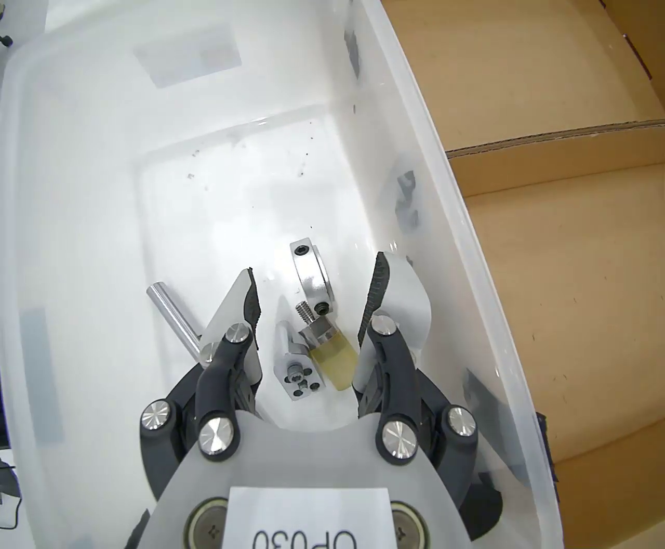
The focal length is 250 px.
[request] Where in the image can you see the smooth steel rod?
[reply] (173, 312)
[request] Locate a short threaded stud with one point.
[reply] (333, 354)
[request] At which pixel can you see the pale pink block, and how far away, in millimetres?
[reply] not visible
